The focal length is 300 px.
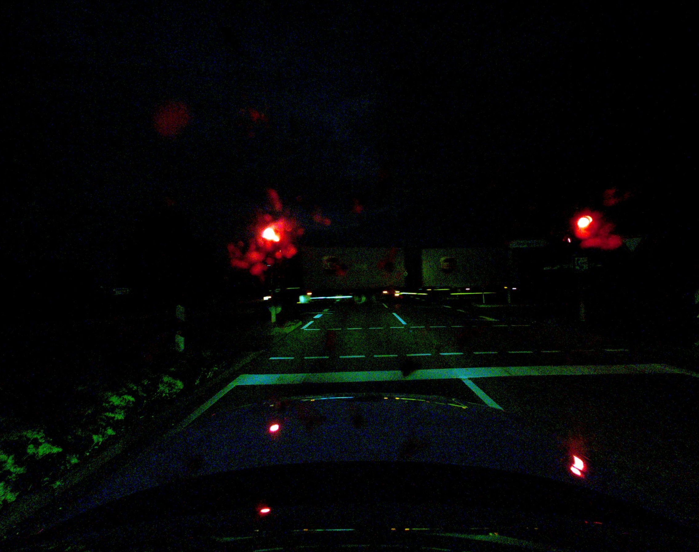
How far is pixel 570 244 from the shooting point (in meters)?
10.0

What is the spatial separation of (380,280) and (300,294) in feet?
18.5

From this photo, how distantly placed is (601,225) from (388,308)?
996cm

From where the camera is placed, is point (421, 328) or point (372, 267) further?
point (372, 267)

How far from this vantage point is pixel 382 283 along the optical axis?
68.8ft

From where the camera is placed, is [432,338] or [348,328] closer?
[432,338]

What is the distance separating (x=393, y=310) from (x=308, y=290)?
6.95 metres

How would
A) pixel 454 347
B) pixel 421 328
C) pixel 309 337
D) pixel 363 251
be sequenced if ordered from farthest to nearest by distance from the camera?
pixel 363 251, pixel 421 328, pixel 309 337, pixel 454 347

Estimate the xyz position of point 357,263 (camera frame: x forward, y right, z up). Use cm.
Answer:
(2053, 55, 83)

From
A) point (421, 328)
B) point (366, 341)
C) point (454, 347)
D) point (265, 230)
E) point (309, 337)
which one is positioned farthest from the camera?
point (265, 230)

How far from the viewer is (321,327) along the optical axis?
34.1 feet

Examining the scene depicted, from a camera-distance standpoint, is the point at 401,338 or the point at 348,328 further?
the point at 348,328

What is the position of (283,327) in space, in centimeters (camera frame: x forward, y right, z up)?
(973, -217, -166)

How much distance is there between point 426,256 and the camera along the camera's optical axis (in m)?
21.6

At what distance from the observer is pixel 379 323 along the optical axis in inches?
432

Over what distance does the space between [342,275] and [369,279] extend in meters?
1.96

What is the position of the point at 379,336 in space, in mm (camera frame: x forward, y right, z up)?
(8214, 829, -1656)

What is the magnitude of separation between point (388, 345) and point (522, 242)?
1435 centimetres

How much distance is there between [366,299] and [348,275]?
2118 mm

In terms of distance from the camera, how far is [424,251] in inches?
861

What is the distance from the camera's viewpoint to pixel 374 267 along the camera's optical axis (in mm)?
20865

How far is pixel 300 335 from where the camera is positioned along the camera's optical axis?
8.77 m

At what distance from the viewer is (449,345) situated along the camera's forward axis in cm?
687
